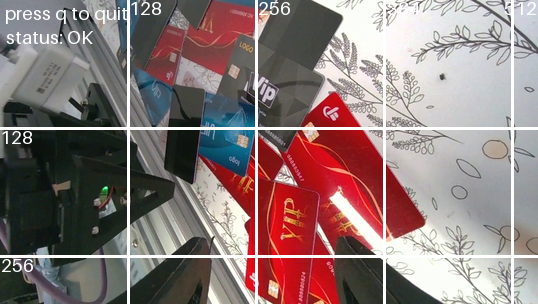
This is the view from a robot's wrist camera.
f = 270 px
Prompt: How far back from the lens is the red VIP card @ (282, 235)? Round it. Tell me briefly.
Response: 7 inches.

